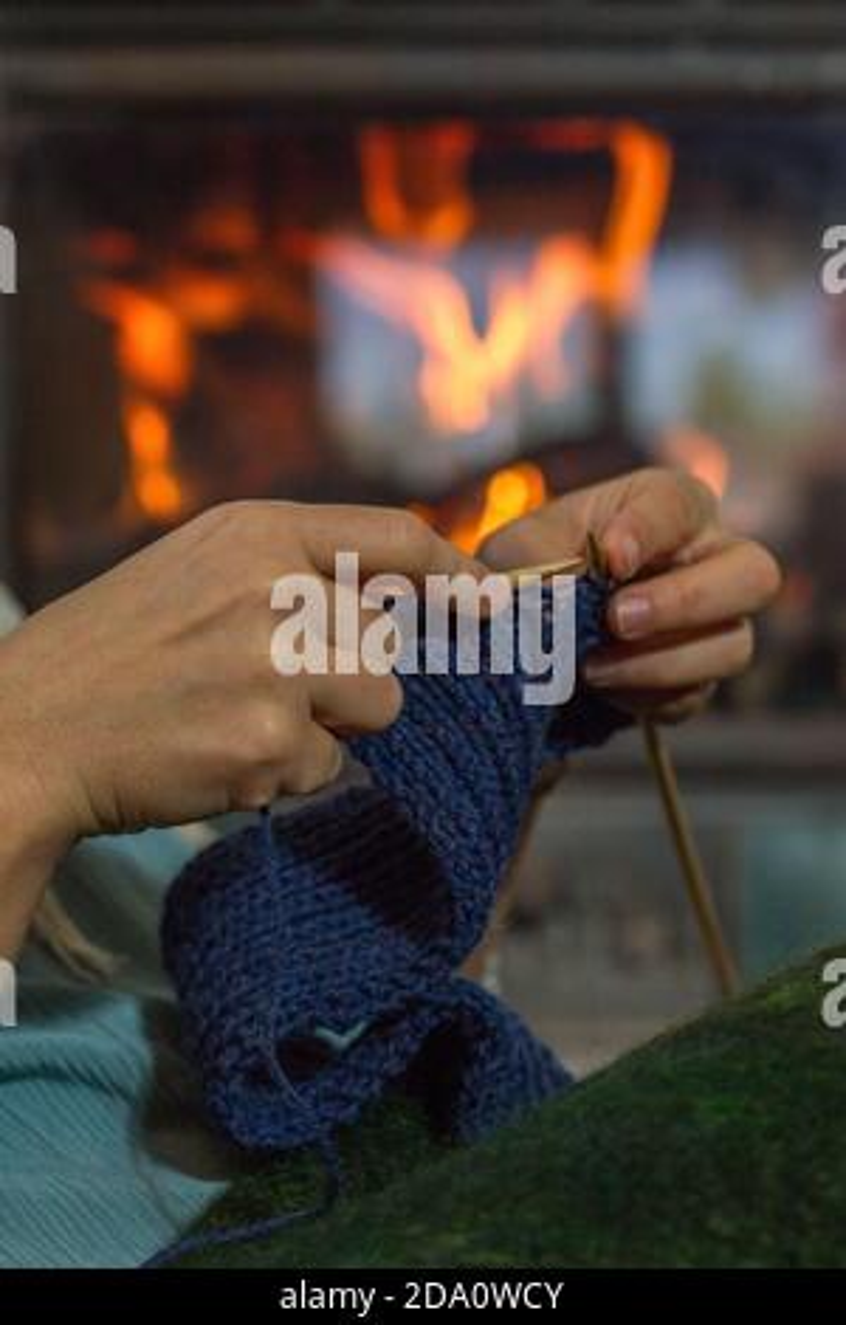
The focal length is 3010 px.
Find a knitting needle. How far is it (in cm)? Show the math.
Location: (678, 833)
Endpoints: (587, 539), (728, 990)
Span in the image = sqrt((728 - 587)^2 + (990 - 539)^2) = 473 px
Real span ≈ 14.5 cm
Depth = focal length * real span / span in the image = 3010 * 14.5 / 473 = 92.3 cm
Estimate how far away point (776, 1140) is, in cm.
61.4
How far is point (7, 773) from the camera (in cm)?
71.0
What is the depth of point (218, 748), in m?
0.71
